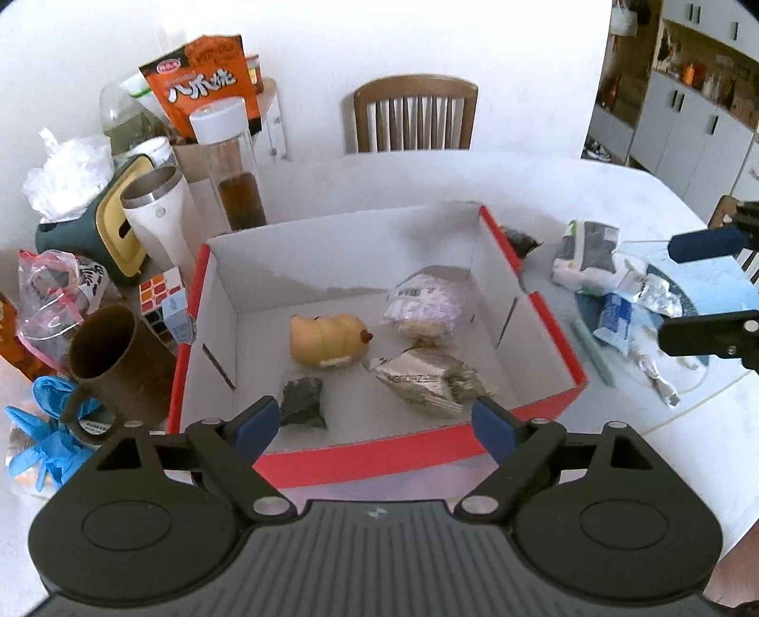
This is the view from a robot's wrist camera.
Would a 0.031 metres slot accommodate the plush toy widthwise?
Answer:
No
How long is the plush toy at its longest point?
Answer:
Roughly 0.07 metres
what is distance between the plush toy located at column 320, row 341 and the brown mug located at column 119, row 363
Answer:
Roughly 0.18 metres
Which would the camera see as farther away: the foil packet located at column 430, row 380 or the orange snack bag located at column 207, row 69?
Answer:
The orange snack bag
